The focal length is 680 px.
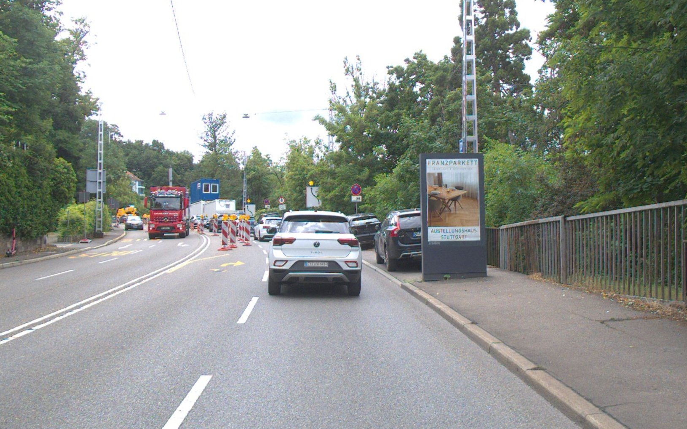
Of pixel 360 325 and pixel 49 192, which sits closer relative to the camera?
pixel 360 325

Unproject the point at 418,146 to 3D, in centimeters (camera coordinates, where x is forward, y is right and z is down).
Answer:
(3295, 362, -316)

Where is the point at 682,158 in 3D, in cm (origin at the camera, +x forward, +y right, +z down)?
(747, 376, -59)

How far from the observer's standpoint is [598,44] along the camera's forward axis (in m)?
7.89

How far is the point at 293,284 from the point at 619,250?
5.75 metres

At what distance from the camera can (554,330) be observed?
26.7 ft

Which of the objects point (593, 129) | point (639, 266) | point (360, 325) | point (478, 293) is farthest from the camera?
point (593, 129)

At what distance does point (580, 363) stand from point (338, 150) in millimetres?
47279

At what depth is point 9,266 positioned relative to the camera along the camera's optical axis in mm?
23111

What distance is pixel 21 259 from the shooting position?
2548cm

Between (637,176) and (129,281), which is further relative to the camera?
(129,281)

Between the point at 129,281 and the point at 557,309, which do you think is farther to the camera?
the point at 129,281

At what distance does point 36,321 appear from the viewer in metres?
9.88

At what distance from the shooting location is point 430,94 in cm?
4598

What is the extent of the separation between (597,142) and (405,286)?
4870 millimetres

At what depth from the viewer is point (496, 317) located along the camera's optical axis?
932cm

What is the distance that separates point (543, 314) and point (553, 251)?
451 centimetres

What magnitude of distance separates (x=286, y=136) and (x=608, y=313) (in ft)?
202

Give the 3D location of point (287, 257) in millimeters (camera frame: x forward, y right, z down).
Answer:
(12001, -988, 718)

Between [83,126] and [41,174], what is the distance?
140ft

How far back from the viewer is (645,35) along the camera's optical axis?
27.9 feet

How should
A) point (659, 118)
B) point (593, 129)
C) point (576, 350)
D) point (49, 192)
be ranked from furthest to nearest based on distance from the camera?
1. point (49, 192)
2. point (593, 129)
3. point (659, 118)
4. point (576, 350)

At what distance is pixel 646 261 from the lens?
392 inches
